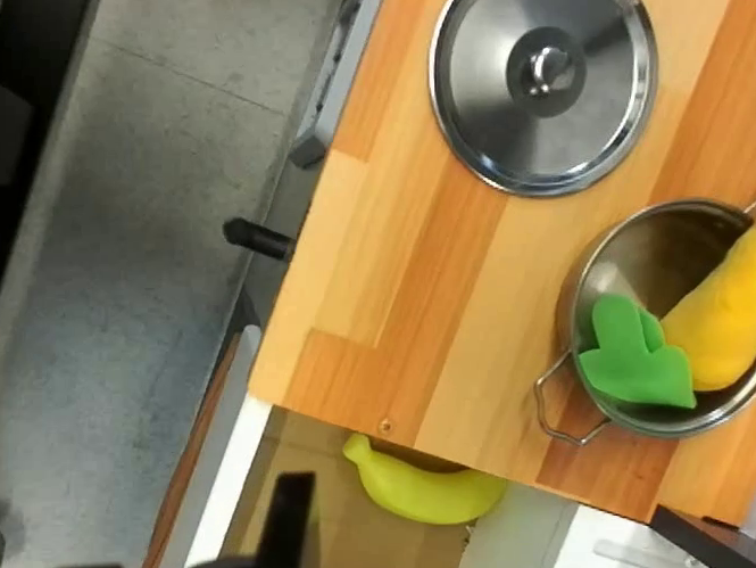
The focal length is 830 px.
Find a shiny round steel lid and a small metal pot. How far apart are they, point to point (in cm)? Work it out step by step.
Shiny round steel lid: at (545, 60), depth ≈ 35.6 cm
Small metal pot: at (661, 250), depth ≈ 38.3 cm
Offset in the image plane ≈ 9.5 cm
Depth offset = 38.3 − 35.6 = 2.7 cm
Straight-line distance = √(offset in the image plane² + depth offset²) = √(9.5² + 2.7²) = 9.9 cm
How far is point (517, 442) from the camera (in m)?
0.392
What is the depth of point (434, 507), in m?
0.483
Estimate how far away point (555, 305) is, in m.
0.382
